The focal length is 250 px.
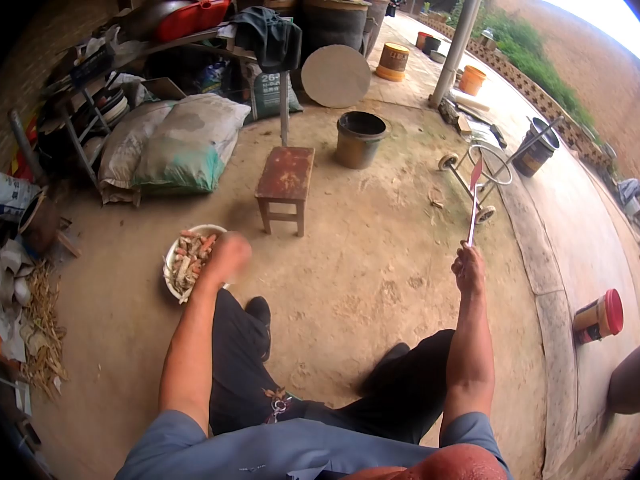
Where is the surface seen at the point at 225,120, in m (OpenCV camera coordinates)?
(-0.528, -0.651, 1.168)

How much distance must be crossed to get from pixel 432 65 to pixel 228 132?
3.015m

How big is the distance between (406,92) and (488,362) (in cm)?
229.1

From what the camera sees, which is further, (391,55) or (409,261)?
(391,55)

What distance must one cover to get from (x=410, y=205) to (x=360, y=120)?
555 mm

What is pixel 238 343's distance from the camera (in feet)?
1.480

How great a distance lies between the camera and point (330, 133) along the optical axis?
1552 millimetres

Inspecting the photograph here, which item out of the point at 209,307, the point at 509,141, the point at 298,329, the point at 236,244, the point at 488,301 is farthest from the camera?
the point at 509,141

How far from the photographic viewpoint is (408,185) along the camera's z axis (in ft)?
4.367

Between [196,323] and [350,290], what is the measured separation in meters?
0.732

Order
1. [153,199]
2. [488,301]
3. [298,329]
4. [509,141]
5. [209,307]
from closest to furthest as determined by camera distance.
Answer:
[209,307], [298,329], [488,301], [153,199], [509,141]

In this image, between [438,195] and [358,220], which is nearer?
[358,220]

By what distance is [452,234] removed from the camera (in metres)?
1.213

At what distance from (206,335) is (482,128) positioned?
7.894 feet

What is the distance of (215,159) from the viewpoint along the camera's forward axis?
1.095 meters

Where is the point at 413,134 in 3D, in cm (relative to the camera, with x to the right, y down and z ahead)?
(68.3, -78.4, 160.8)

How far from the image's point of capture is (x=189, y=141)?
1.014m

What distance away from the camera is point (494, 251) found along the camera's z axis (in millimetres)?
1140

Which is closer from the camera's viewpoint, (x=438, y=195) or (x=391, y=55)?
(x=438, y=195)

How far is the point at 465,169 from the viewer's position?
4.853 ft

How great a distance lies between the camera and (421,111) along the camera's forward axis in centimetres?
176.8

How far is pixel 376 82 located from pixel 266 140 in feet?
4.187

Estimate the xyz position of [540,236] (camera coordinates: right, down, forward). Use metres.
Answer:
(1.448, -0.029, 1.134)
